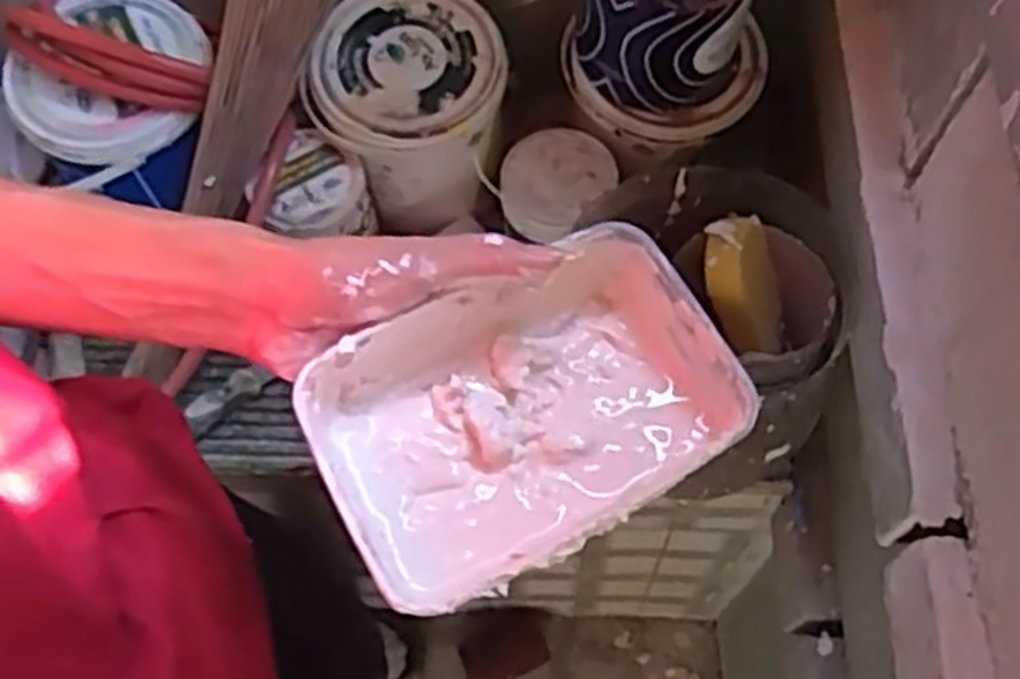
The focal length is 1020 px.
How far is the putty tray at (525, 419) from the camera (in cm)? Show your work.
Edge pixels: (337, 508), (707, 314)
Real size: about 17.4 cm
Apparent size = sqrt((707 - 337)^2 + (508 - 314)^2) = 418 px
Depth = focal length * real size / apparent size = 1020 * 17.4 / 418 = 42.5 cm
